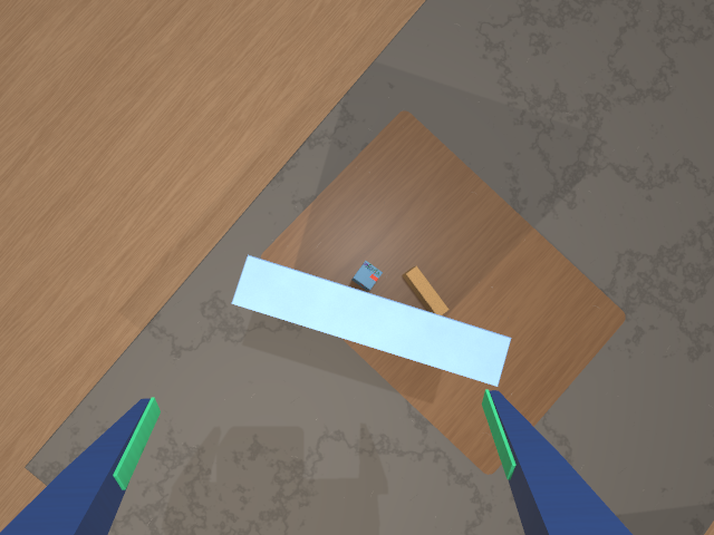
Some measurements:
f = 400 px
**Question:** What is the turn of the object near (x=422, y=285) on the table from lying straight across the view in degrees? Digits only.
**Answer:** 54

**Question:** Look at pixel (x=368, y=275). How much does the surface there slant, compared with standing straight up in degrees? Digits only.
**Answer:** 90

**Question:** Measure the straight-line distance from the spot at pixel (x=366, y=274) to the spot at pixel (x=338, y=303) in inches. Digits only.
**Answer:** 7.7

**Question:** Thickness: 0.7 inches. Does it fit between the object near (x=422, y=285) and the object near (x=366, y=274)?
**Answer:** Yep

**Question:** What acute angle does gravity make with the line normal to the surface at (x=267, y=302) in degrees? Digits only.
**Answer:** 0

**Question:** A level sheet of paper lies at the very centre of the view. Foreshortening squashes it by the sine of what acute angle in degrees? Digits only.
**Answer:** 85

